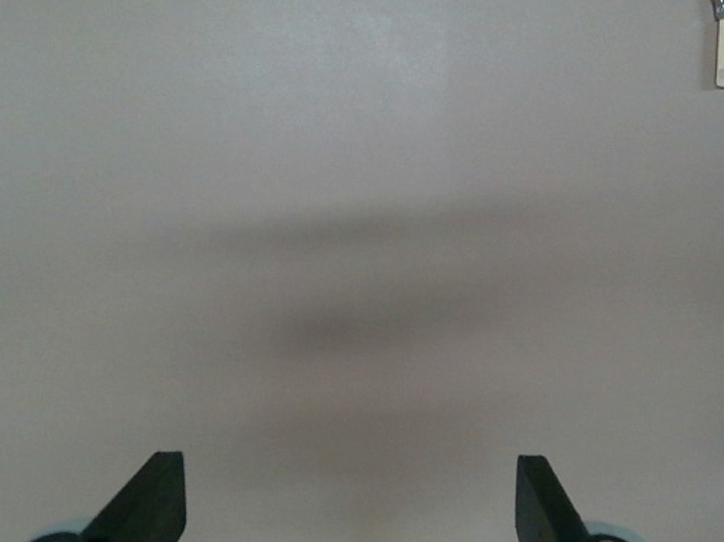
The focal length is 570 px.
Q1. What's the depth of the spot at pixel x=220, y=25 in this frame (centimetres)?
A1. It's 49.4 cm away.

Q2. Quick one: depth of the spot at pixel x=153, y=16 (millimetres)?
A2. Somewhere near 493 mm.

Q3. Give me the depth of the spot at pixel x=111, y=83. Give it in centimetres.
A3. Its depth is about 50.9 cm.

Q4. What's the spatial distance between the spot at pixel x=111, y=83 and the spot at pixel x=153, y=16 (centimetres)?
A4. Around 7.1 cm.

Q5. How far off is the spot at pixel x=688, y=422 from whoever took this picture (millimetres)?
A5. About 594 mm from the camera.

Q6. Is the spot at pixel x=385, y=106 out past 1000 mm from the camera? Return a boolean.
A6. false

